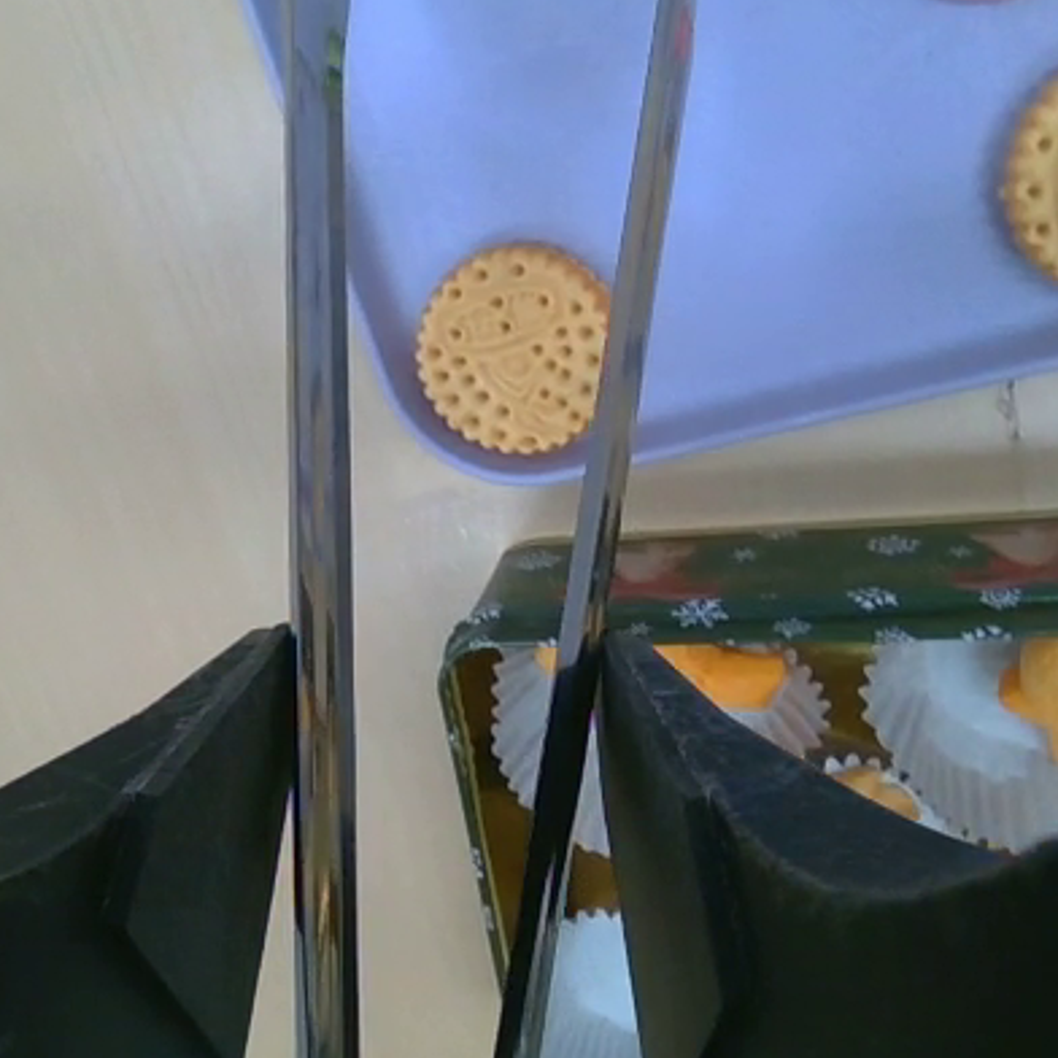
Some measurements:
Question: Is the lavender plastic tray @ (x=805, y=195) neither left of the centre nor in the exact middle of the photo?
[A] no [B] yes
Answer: [B] yes

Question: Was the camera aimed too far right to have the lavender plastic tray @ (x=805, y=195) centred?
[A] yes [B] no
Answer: [B] no

